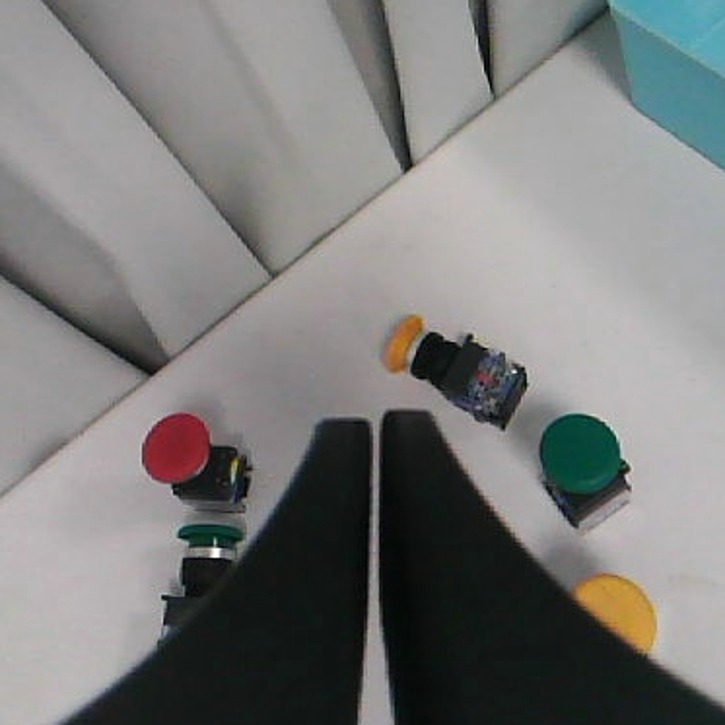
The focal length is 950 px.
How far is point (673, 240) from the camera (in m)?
0.591
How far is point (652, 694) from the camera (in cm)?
6.4
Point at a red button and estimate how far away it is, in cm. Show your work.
Position in the image: (177, 442)
Edges: (175, 414), (175, 483)
Span in the image = 483 - 414 = 69 px
Real span ~ 3.6 cm
Distance = focal length * real span / span in the image = 950 * 3.6 / 69 = 49.6 cm
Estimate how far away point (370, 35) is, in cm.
55.9
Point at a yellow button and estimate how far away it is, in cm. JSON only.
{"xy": [609, 597], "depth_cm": 42.4}
